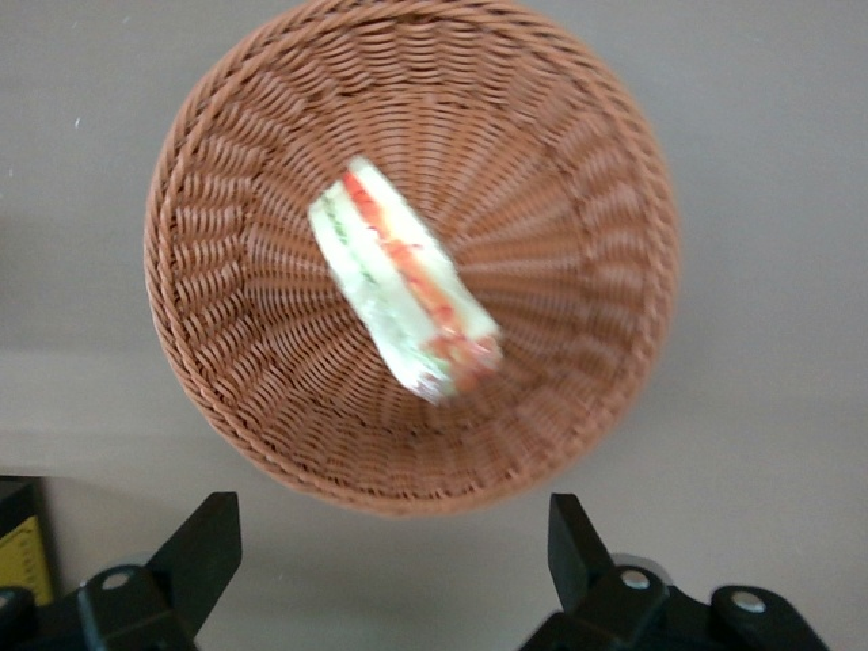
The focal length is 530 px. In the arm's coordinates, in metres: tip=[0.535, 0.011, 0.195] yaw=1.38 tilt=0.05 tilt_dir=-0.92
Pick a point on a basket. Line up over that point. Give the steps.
Basket: at (502, 128)
Spot straight below the gripper: (428, 350)
Error right in the picture ≈ 0.048 m
Error up in the picture ≈ 0.140 m
Picture right, in the arm's axes = (cos(yaw), sin(yaw)) = (cos(1.38), sin(1.38)) = (0.190, 0.982)
Picture up, in the arm's axes = (-sin(yaw), cos(yaw)) = (-0.982, 0.190)
Move = error right × picture right + error up × picture up = 0.048 × (0.190, 0.982) + 0.140 × (-0.982, 0.190) = (-0.128, 0.074) m
New position = tip + move = (0.535, 0.011) + (-0.128, 0.074) = (0.407, 0.085) m
Length of the move = √((-0.128)² + 0.074²) = 0.148 m
Lined up already (within 0.02 m)? 0.148 ≥ 0.02, so no
